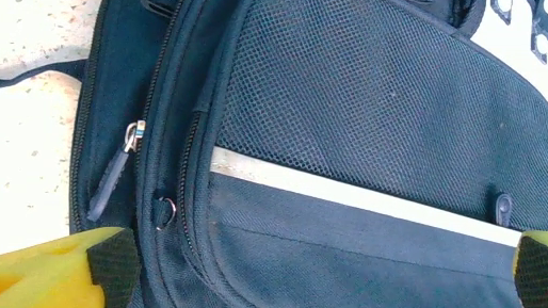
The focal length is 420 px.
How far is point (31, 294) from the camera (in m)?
0.06
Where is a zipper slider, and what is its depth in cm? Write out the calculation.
Location: (135, 130)
Edge pixels: (90, 220), (141, 120)
Apparent size = sqrt((141 - 90)^2 + (220 - 120)^2) = 112 px
Actual size ≈ 4.4 cm
Depth = focal length * actual size / apparent size = 420 * 4.4 / 112 = 16.5 cm
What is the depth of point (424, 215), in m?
0.21
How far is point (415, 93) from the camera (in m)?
0.21
